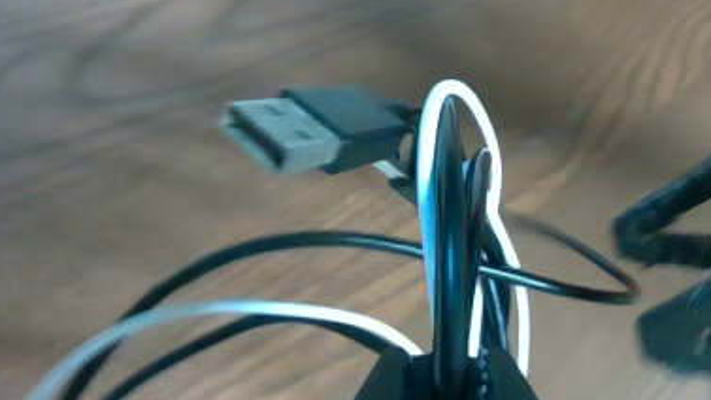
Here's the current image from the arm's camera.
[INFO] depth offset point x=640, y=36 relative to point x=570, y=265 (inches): 4.7
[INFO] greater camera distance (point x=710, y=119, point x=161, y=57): point x=710, y=119
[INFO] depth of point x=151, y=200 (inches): 15.9
